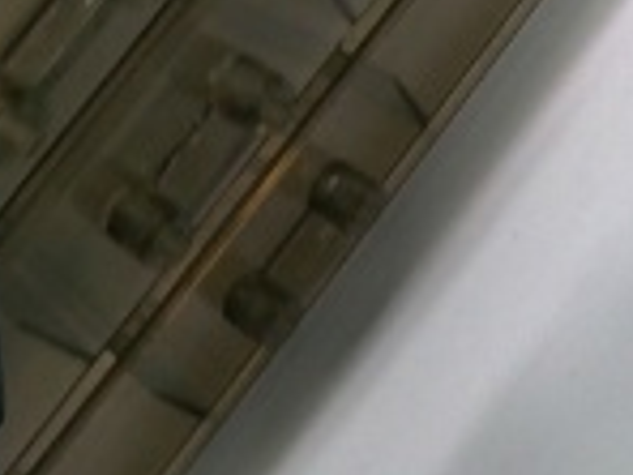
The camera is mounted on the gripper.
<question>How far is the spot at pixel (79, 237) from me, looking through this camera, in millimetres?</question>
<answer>133 millimetres</answer>
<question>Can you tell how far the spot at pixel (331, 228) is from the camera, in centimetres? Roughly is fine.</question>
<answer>17 centimetres</answer>
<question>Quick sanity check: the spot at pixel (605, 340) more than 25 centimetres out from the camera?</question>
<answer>nope</answer>
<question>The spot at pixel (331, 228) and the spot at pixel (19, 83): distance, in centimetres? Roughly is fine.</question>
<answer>7 centimetres</answer>
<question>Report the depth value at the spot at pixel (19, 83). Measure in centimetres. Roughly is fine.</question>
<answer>11 centimetres</answer>
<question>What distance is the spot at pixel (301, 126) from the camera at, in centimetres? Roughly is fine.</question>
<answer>15 centimetres</answer>
